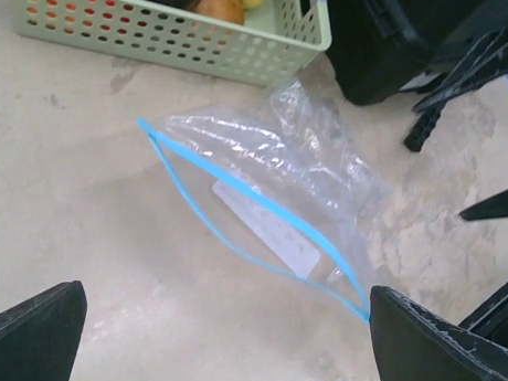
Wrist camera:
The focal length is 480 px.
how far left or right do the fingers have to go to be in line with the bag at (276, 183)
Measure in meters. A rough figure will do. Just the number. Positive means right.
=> 0.03
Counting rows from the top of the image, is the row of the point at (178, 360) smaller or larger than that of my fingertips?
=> larger
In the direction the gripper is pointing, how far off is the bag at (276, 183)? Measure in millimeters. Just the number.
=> 181
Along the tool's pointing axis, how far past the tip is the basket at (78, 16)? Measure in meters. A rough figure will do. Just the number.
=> 0.31
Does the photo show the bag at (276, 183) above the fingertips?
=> yes
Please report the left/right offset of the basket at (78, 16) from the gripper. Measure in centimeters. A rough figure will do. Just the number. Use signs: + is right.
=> -14
